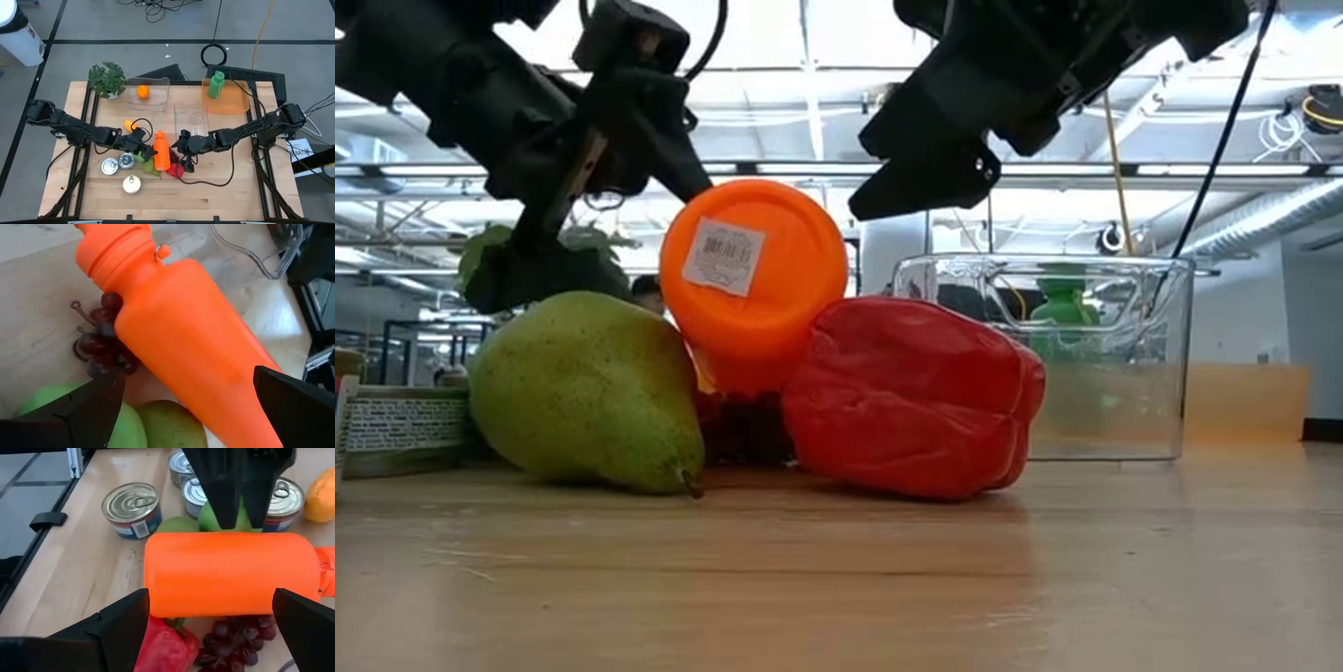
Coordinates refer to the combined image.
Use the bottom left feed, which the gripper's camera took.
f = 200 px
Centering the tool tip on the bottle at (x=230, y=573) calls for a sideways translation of two centimetres to the right.
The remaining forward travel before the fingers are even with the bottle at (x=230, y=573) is four centimetres.
